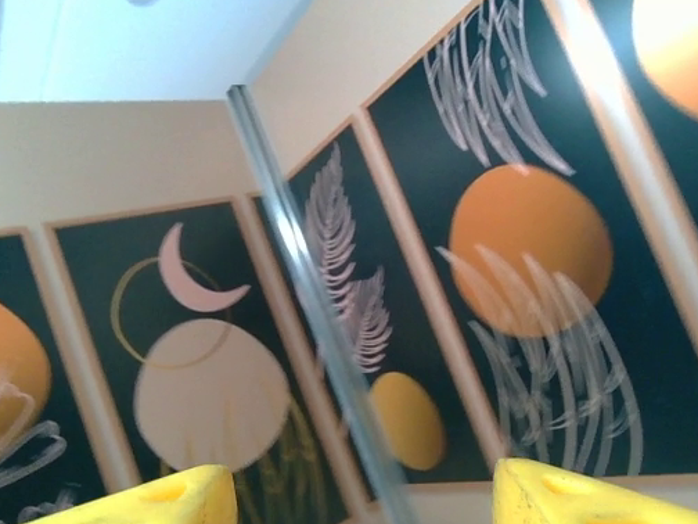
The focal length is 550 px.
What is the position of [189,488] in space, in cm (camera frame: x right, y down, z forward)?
(-2.3, 3.3, 7.8)

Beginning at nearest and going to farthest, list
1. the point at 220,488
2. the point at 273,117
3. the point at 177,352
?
the point at 220,488
the point at 177,352
the point at 273,117

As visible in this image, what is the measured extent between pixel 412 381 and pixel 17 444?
1.916 feet

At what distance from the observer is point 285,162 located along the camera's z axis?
1045mm

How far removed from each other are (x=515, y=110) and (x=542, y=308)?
9.89 inches

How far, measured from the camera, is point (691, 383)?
58.5 centimetres

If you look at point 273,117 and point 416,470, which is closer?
point 416,470

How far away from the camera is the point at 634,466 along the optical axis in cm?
65.1

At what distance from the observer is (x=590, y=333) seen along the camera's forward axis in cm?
66.1

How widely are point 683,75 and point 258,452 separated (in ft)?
2.528

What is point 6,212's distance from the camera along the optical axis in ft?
2.590

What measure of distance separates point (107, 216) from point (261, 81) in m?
0.392

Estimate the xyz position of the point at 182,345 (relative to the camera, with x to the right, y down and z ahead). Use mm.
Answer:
(-268, 135, 874)

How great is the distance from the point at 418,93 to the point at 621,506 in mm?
765

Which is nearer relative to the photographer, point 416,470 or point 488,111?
point 488,111

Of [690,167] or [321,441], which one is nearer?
[690,167]

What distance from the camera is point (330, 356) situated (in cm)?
101.5

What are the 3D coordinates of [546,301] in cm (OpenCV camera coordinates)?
(25.3, 5.1, 69.8)

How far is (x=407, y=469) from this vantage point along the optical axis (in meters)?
0.968

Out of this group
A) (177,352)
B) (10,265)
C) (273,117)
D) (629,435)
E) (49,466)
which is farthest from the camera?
(273,117)

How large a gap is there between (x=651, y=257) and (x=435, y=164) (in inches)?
12.33

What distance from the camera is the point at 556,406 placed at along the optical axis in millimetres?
717

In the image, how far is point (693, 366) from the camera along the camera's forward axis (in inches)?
22.88
